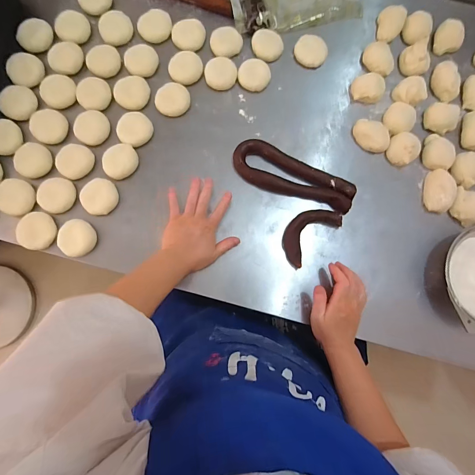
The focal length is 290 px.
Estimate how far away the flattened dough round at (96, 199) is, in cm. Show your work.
Endpoints: (79, 196), (119, 196)
Actual size ≈ 7.6 cm
Size in pixels = 119 - 79 = 40 px
Distance from the camera = focal length * actual size / size in pixels = 290 * 7.6 / 40 = 55.1 cm
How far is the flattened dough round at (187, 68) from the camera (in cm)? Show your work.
Endpoints: (167, 67), (203, 67)
Actual size ≈ 7.4 cm
Size in pixels = 203 - 167 = 36 px
Distance from the camera = focal length * actual size / size in pixels = 290 * 7.4 / 36 = 59.6 cm
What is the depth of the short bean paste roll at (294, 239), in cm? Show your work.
Endpoints: (340, 213), (290, 264)
Actual size ≈ 13.6 cm
Size in pixels = sqrt((340 - 290)^2 + (264 - 213)^2) = 71 px
Distance from the camera = focal length * actual size / size in pixels = 290 * 13.6 / 71 = 55.5 cm
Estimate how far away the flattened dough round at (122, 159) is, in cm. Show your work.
Endpoints: (120, 143), (120, 180)
Actual size ≈ 7.2 cm
Size in pixels = 180 - 143 = 37 px
Distance from the camera = focal length * actual size / size in pixels = 290 * 7.2 / 37 = 56.4 cm
